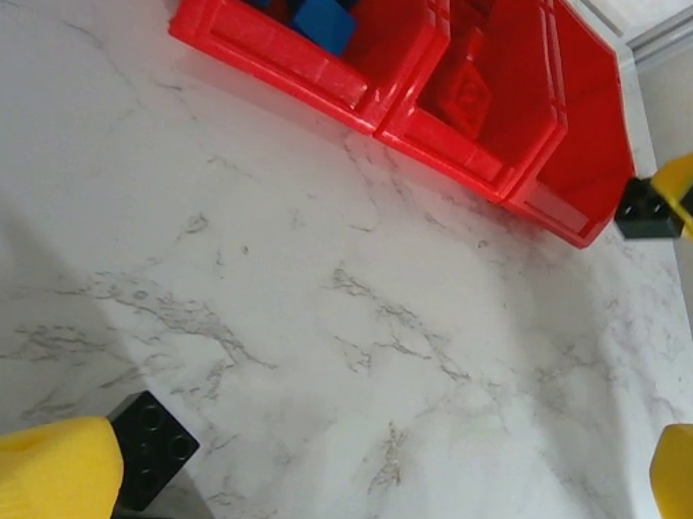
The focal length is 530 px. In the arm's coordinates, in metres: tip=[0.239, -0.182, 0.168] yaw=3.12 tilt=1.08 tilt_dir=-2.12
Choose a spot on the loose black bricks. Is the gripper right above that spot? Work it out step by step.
Loose black bricks: at (151, 443)
Spot straight below the gripper: (108, 459)
Error right in the picture ≈ 0.009 m
Error up in the picture ≈ 0.006 m
Picture right, in the arm's axes = (cos(yaw), sin(yaw)) = (cos(3.12), sin(3.12)) = (-1.000, 0.022)
Picture up, in the arm's axes = (-sin(yaw), cos(yaw)) = (-0.022, -1.000)
Move = error right · picture right + error up · picture up = 0.009 · (-1.000, 0.022) + 0.006 · (-0.022, -1.000) = (-0.009, -0.006) m
New position = tip + move = (0.239, -0.182) + (-0.009, -0.006) = (0.230, -0.188) m
Distance to move = √((-0.009)² + (-0.006)²) = 0.011 m
Lined up (within 0.02 m)? 0.011 < 0.02, so yes
